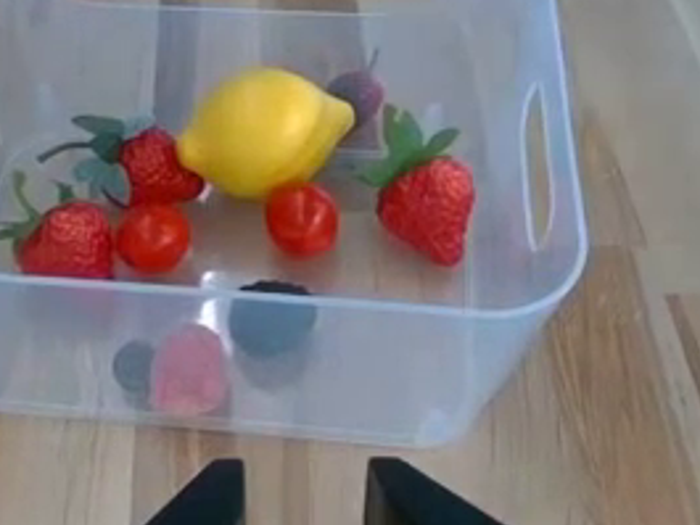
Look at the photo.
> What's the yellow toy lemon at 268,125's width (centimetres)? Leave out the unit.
4.4
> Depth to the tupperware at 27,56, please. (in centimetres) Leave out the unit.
33.3
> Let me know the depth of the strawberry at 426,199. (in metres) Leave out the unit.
0.281
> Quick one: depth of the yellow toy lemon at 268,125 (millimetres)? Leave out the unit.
276
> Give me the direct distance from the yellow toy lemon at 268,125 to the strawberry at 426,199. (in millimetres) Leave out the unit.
57
